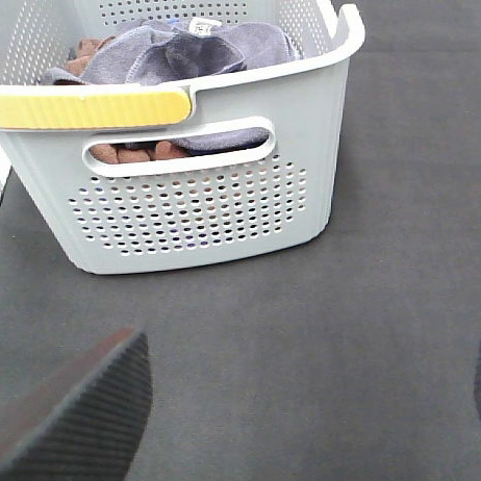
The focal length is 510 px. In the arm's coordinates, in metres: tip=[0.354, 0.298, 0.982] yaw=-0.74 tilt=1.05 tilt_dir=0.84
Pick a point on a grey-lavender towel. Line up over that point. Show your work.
Grey-lavender towel: at (180, 53)
Where the gripper would land: below the picture
Offset right in the picture ≈ -0.122 m
Offset up in the picture ≈ 0.379 m
Picture right, in the arm's axes = (cos(yaw), sin(yaw)) = (cos(-0.74), sin(-0.74)) = (0.738, -0.674)
Picture up, in the arm's axes = (-sin(yaw), cos(yaw)) = (0.674, 0.738)
Move = offset right × picture right + offset up × picture up = -0.122 × (0.738, -0.674) + 0.379 × (0.674, 0.738) = (0.165, 0.362) m
Target = tip + move = (0.354, 0.298) + (0.165, 0.362) = (0.519, 0.660) m
Length of the move = √(0.165² + 0.362²) = 0.398 m
Lined up already (within 0.02 m)? 0.398 ≥ 0.02, so no
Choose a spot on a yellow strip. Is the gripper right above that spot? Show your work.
Yellow strip: at (86, 104)
Where the gripper would land: below the picture
Offset right in the picture ≈ -0.125 m
Offset up in the picture ≈ 0.185 m
Picture right, in the arm's axes = (cos(yaw), sin(yaw)) = (cos(-0.74), sin(-0.74)) = (0.738, -0.674)
Picture up, in the arm's axes = (-sin(yaw), cos(yaw)) = (0.674, 0.738)
Move = offset right × picture right + offset up × picture up = -0.125 × (0.738, -0.674) + 0.185 × (0.674, 0.738) = (0.032, 0.221) m
Target = tip + move = (0.354, 0.298) + (0.032, 0.221) = (0.386, 0.519) m
Length of the move = √(0.032² + 0.221²) = 0.223 m
Lined up (within 0.02 m)? 0.223 ≥ 0.02, so no
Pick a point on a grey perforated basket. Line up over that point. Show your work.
Grey perforated basket: at (201, 208)
Where the gripper would land: below the picture
Offset right in the picture ≈ -0.081 m
Offset up in the picture ≈ 0.201 m
Picture right, in the arm's axes = (cos(yaw), sin(yaw)) = (cos(-0.74), sin(-0.74)) = (0.738, -0.674)
Picture up, in the arm's axes = (-sin(yaw), cos(yaw)) = (0.674, 0.738)
Move = offset right × picture right + offset up × picture up = -0.081 × (0.738, -0.674) + 0.201 × (0.674, 0.738) = (0.076, 0.203) m
Target = tip + move = (0.354, 0.298) + (0.076, 0.203) = (0.430, 0.501) m
Length of the move = √(0.076² + 0.203²) = 0.217 m
Lined up already (within 0.02 m)? 0.217 ≥ 0.02, so no
